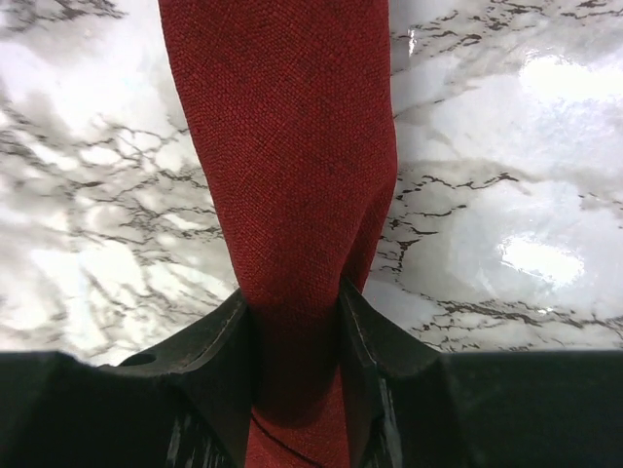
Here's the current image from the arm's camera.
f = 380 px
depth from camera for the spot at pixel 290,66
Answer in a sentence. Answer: The camera is separated from the spot at pixel 290,66 by 91 millimetres.
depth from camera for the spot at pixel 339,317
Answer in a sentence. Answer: The camera is separated from the spot at pixel 339,317 by 124 millimetres.
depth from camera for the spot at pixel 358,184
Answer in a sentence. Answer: The camera is separated from the spot at pixel 358,184 by 105 millimetres.
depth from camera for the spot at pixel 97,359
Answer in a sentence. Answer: The camera is separated from the spot at pixel 97,359 by 236 millimetres.
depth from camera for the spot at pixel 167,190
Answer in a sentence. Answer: The camera is separated from the spot at pixel 167,190 by 166 millimetres.
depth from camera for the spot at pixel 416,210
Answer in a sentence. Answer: The camera is separated from the spot at pixel 416,210 by 132 millimetres.
